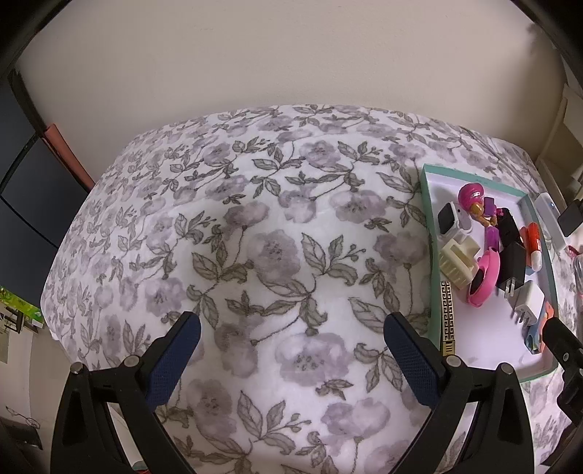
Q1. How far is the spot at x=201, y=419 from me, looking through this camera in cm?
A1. about 18.5 centimeters

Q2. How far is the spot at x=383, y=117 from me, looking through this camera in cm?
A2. about 38.5 centimeters

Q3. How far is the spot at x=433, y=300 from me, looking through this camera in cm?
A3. about 20.2 centimeters

